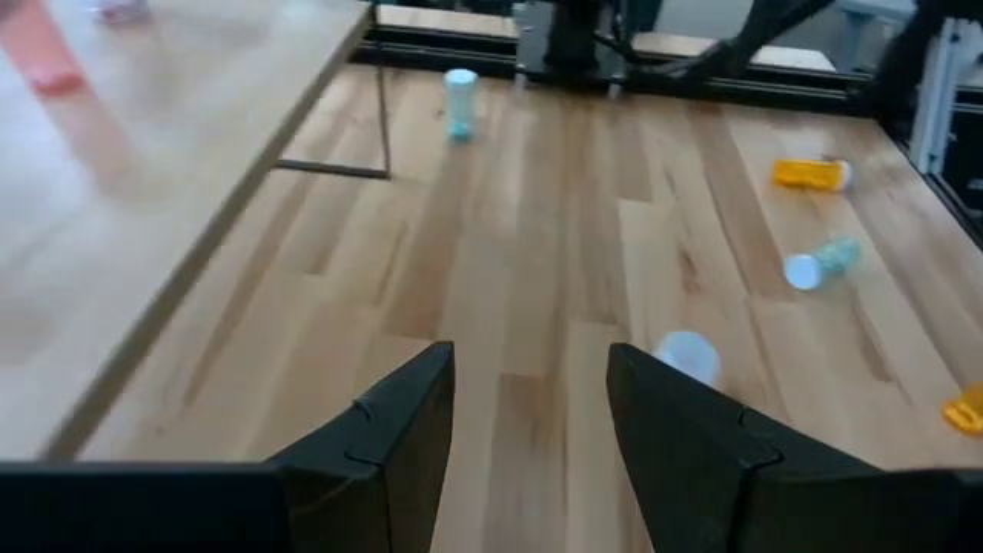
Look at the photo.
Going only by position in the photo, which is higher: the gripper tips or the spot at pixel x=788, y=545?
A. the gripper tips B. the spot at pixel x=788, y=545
A
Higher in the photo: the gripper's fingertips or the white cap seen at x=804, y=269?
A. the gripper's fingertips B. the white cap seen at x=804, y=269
B
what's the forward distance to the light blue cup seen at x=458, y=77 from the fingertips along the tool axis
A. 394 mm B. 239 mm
A
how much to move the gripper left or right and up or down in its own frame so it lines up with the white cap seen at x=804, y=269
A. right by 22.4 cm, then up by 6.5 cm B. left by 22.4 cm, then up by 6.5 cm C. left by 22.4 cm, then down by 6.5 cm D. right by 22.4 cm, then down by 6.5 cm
D
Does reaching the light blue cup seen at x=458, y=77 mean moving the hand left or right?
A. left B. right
A
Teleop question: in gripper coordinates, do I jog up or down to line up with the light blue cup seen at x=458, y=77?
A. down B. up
B
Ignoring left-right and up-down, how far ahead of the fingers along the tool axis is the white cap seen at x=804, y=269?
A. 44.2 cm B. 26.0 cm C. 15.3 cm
B
